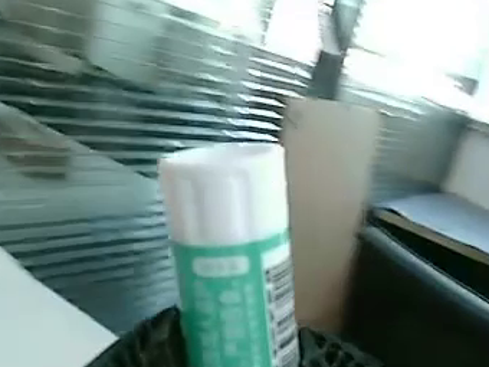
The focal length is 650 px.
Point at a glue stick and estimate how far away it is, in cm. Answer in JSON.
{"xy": [236, 357], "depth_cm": 12.0}
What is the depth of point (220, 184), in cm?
11.2
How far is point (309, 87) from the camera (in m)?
1.212
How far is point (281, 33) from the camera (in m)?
1.095
